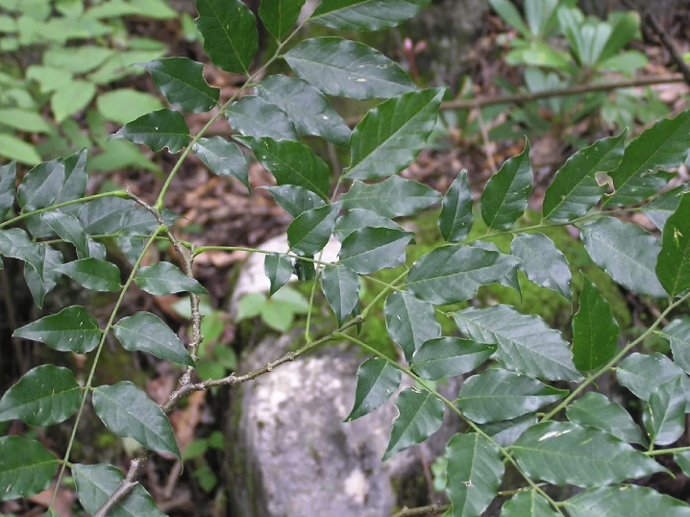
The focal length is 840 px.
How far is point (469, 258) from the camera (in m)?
0.397
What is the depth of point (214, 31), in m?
0.420
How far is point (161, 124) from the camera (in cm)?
43.5
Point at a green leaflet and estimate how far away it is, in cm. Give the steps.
Location: (578, 455)
Edges: (512, 446), (662, 467)
Span in the image = √((662 - 512)² + (467 - 446)²) = 151 px
Real span ≈ 6.5 cm
Distance = focal length · real span / span in the image = 840 · 6.5 / 151 = 36.2 cm
